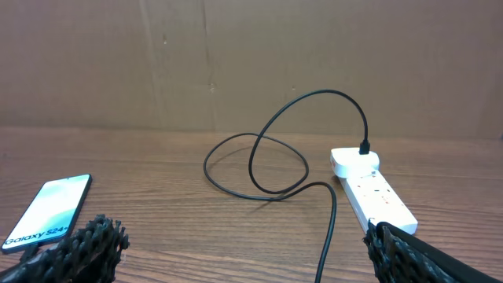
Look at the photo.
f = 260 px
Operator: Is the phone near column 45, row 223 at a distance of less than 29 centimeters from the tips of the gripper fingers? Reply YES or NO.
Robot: NO
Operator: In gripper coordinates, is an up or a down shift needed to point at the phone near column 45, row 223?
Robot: down
